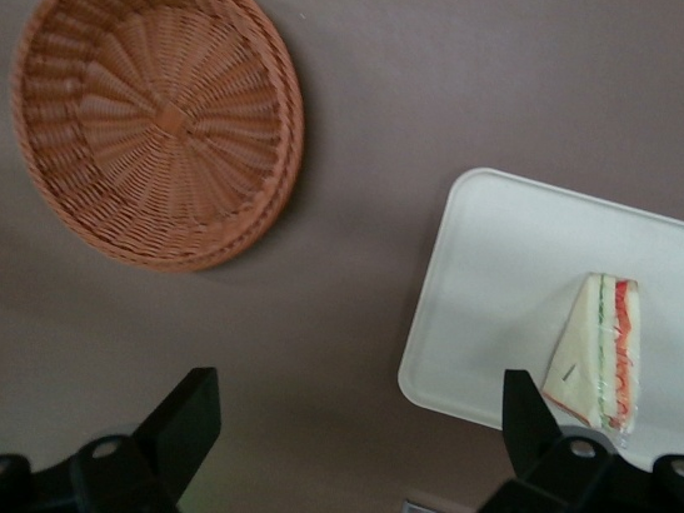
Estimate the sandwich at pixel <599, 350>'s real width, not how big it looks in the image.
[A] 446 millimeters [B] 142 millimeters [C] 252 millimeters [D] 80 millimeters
D
